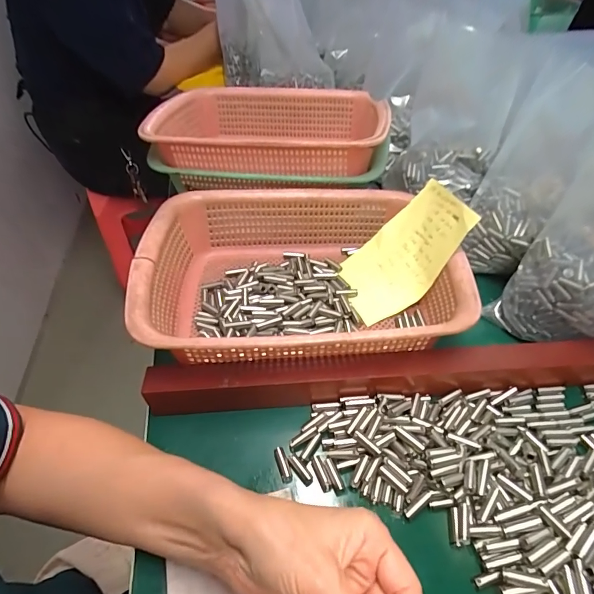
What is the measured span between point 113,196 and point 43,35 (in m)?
0.399

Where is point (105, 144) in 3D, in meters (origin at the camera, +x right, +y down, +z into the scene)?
(-0.477, -0.381, 1.026)

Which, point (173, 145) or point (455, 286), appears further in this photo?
point (173, 145)

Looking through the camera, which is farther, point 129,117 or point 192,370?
point 129,117

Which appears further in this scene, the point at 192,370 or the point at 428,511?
the point at 192,370

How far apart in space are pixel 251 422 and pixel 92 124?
0.951 metres

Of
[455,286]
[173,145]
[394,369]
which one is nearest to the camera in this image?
[394,369]

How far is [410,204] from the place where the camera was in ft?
1.426

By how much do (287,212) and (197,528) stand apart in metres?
0.329

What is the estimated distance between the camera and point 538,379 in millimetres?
333

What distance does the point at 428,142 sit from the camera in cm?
47.9

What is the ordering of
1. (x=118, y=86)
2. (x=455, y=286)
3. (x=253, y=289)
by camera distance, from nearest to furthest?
(x=455, y=286), (x=253, y=289), (x=118, y=86)

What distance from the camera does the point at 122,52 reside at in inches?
33.55

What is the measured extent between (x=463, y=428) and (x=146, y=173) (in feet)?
3.313

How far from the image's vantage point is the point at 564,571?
228mm

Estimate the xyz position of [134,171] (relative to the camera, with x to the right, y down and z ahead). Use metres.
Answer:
(-0.421, -0.326, 1.062)

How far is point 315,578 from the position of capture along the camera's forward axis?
0.585ft

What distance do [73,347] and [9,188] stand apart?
21.98 inches

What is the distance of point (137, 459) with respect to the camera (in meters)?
0.256

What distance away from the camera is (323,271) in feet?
1.458

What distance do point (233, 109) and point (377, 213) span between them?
11.71 inches

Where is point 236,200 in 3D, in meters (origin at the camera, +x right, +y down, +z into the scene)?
(-0.065, -0.106, 0.441)

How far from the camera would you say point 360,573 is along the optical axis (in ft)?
0.668
